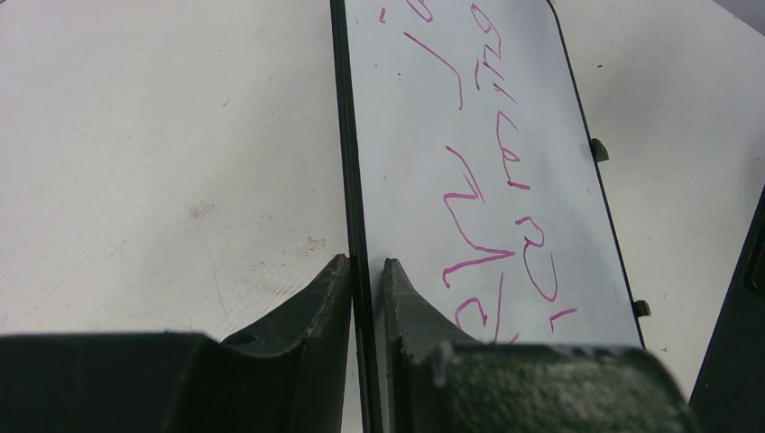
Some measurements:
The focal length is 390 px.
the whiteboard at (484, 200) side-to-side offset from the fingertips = 0.061 meters right
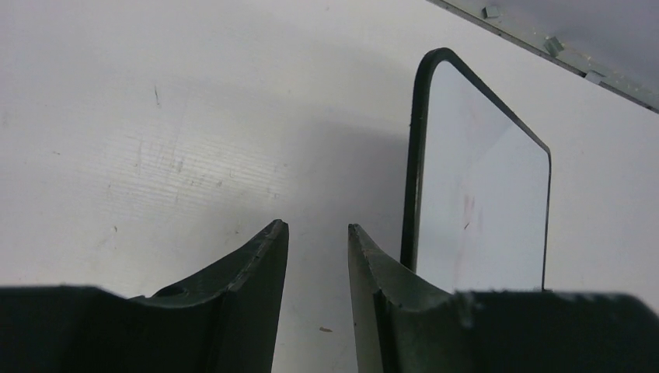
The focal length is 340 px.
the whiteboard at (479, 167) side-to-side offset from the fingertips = 0.089 meters right
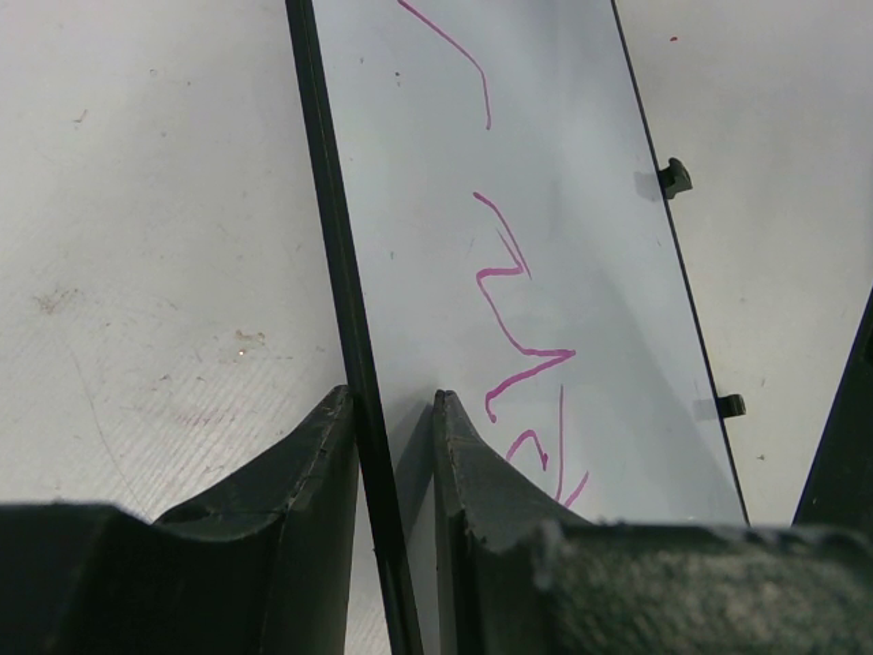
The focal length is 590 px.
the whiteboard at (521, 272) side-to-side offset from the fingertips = 0.041 meters right
